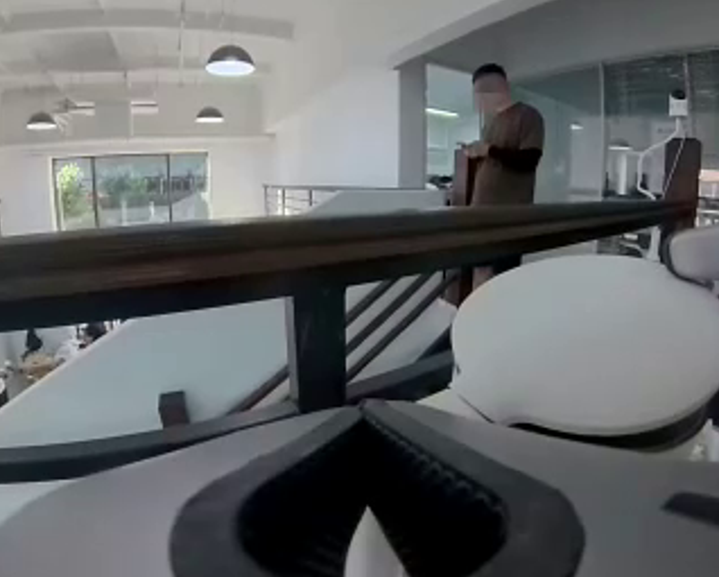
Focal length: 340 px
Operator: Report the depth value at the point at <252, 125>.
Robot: Around 540.2 cm.
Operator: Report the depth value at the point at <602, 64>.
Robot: Around 253.2 cm.
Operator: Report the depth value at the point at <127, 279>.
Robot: Around 24.8 cm.
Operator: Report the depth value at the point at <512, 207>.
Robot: Around 47.5 cm.
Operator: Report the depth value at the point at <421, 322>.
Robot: Around 244.8 cm.
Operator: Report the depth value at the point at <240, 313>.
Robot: Around 187.4 cm.
